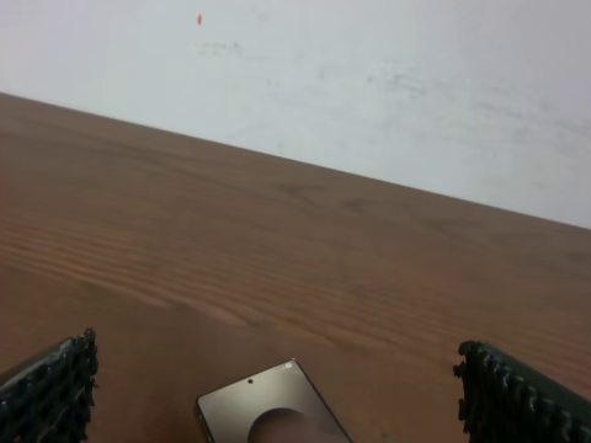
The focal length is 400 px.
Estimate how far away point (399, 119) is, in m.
0.576
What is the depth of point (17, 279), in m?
0.311
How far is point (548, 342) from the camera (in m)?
0.377
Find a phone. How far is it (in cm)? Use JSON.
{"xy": [266, 410], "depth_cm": 25.1}
